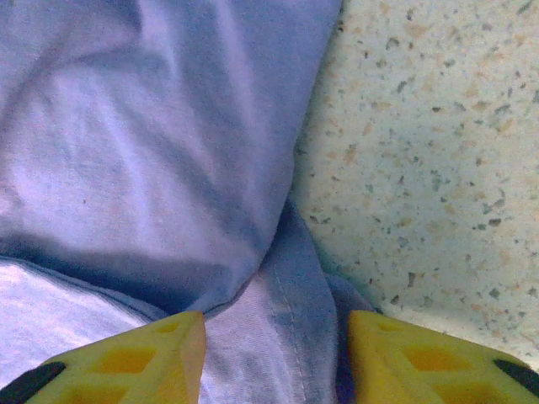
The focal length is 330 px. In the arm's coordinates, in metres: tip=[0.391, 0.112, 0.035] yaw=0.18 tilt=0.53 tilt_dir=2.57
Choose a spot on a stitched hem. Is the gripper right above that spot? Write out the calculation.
Stitched hem: pixel (290, 295)
Going straight down, the gripper lands at: (289, 312)
Gap right in the picture ≈ 0.000 m
Gap up in the picture ≈ 0.005 m
Picture right, in the arm's axes = (cos(yaw), sin(yaw)) = (cos(0.18), sin(0.18)) = (0.984, 0.179)
Picture up, in the arm's axes = (-sin(yaw), cos(yaw)) = (-0.179, 0.984)
Move = gap right * picture right + gap up * picture up = 0.000 * (0.984, 0.179) + 0.005 * (-0.179, 0.984) = (-0.001, 0.005) m
New position = tip + move = (0.391, 0.112) + (-0.001, 0.005) = (0.390, 0.117) m
Distance to move = sqrt((-0.001)^2 + 0.005^2) = 0.005 m
Lined up (within 0.02 m)? 0.005 < 0.02, so yes
